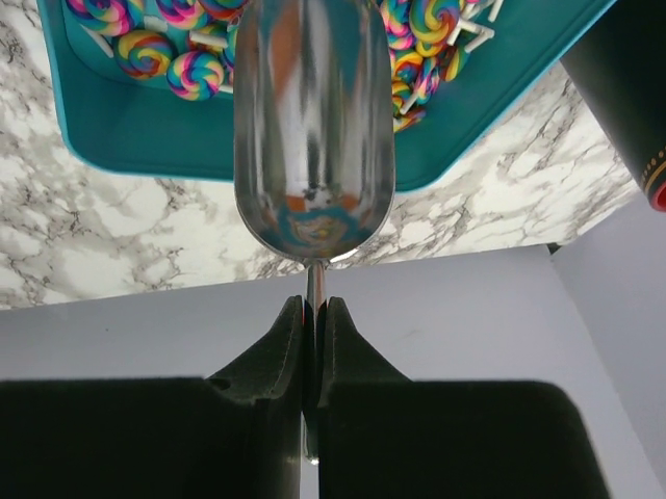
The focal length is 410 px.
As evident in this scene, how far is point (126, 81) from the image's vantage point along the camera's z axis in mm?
194

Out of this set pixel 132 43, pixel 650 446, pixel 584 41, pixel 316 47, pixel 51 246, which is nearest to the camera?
pixel 316 47

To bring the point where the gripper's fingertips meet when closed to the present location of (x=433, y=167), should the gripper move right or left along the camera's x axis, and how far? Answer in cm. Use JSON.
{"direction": "right", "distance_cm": 6.2}

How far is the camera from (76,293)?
39.3 centimetres

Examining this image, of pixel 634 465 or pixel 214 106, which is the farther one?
pixel 634 465

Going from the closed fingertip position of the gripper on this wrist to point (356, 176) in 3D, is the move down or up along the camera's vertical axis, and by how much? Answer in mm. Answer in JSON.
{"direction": "up", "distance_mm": 44}

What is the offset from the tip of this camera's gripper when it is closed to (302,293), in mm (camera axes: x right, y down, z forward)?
(-37, 34, 377)

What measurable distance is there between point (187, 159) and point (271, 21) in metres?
0.09

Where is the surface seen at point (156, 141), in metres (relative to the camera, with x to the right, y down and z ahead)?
(-0.082, -0.050, 0.187)

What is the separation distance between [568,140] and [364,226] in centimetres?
28.2

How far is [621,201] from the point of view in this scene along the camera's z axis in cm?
47.6

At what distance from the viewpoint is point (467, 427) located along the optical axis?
32 mm

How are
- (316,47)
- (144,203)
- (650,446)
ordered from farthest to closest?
(650,446), (144,203), (316,47)

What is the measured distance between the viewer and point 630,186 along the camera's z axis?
444mm

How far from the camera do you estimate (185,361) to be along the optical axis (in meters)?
0.46

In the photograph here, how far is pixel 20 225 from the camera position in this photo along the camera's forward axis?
28.2 cm

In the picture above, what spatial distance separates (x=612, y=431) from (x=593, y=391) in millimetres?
49

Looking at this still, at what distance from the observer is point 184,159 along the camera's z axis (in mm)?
188

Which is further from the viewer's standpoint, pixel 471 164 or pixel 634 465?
pixel 634 465

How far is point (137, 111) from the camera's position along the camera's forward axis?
191 millimetres

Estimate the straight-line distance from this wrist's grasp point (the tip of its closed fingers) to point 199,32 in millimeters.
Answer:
128

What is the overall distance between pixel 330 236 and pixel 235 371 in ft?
0.21

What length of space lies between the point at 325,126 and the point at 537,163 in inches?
11.66

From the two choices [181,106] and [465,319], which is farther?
[465,319]

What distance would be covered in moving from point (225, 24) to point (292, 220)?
105 millimetres

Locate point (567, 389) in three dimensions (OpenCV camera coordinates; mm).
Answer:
(299, 177, 521)

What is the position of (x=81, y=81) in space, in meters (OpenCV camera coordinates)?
(-0.109, -0.073, 0.172)
